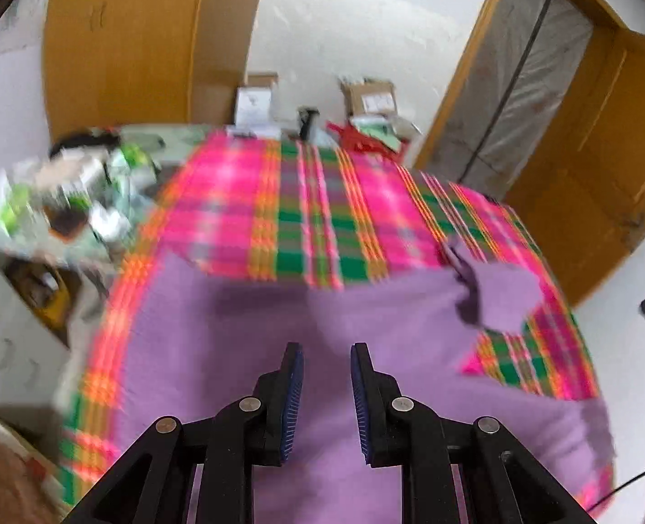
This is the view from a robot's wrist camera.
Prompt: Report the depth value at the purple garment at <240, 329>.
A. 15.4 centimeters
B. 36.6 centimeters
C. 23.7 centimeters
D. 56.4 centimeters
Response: C

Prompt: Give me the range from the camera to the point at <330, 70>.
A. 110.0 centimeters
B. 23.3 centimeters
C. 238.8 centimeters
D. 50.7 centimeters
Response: A

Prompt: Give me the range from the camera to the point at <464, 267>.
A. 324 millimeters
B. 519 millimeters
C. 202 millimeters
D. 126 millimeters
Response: A

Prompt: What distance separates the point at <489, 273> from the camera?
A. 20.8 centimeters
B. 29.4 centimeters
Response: B

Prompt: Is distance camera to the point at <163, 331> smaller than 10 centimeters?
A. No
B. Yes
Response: A

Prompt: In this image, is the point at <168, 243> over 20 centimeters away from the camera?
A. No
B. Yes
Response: B

